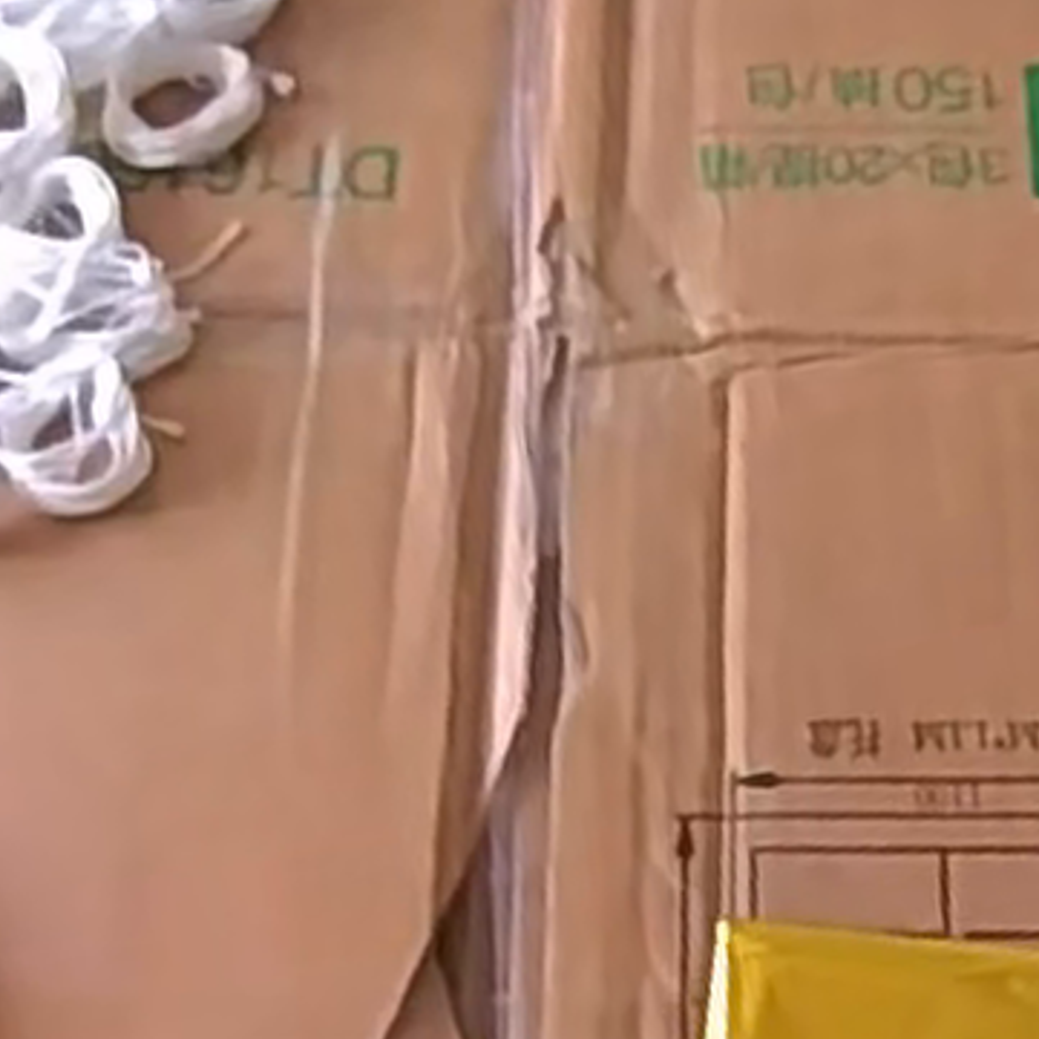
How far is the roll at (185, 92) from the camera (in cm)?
43.0
